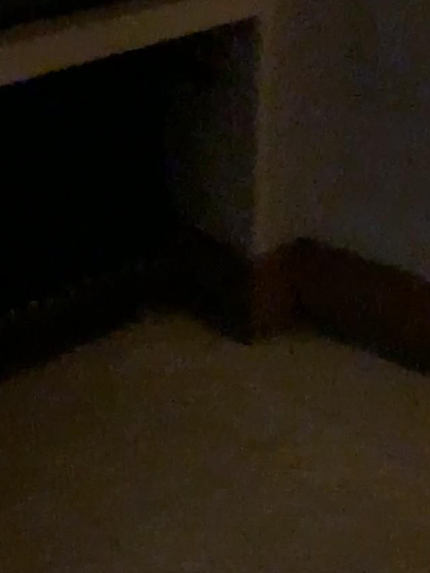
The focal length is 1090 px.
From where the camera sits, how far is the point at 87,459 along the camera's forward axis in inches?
89.2

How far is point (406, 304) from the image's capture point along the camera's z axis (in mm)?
2535

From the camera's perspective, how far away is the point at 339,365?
258cm

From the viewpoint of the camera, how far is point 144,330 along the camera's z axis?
2.72 m

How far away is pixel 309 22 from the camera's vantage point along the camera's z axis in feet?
8.03

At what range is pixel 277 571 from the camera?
1.97 metres

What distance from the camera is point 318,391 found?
2.48 meters
